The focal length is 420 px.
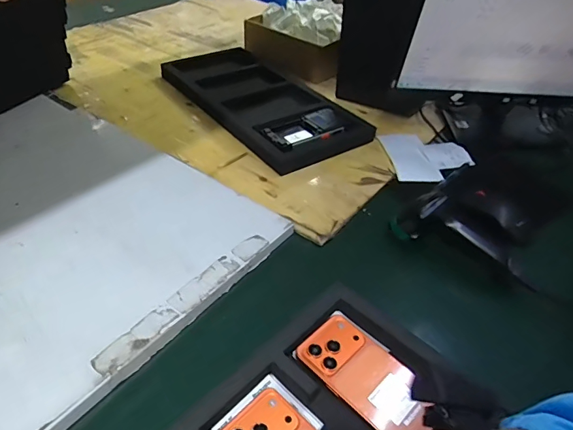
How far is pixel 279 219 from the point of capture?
23.82 inches

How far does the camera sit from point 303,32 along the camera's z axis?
1031 mm

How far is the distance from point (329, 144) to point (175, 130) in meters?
0.298

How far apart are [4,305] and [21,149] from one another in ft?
1.159

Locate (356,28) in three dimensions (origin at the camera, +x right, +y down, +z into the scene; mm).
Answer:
(136, -366, 841)

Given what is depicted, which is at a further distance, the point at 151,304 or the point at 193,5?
the point at 193,5

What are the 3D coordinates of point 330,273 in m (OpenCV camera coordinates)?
(0.057, 0.078, 0.569)

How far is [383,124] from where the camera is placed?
0.894m

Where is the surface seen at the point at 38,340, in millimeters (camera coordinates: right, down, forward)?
(-265, 134, 434)

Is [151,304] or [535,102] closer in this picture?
[151,304]

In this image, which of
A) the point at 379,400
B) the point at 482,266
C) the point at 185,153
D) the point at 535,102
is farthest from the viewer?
the point at 535,102

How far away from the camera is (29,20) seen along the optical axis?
781mm

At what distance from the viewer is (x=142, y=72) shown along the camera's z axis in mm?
990

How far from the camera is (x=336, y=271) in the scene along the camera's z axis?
0.572 meters

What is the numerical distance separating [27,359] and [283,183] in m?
0.427

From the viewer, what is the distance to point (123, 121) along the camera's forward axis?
0.823 m

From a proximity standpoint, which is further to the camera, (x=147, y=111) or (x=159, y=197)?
(x=147, y=111)

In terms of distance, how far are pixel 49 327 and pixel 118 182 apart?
25.7 cm

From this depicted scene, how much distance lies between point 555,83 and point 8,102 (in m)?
1.043

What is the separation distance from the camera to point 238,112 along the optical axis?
2.662ft

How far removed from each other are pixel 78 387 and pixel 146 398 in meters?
0.067

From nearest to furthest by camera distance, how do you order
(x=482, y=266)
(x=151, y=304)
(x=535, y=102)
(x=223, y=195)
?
(x=151, y=304) → (x=482, y=266) → (x=223, y=195) → (x=535, y=102)

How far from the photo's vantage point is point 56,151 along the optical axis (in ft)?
2.279
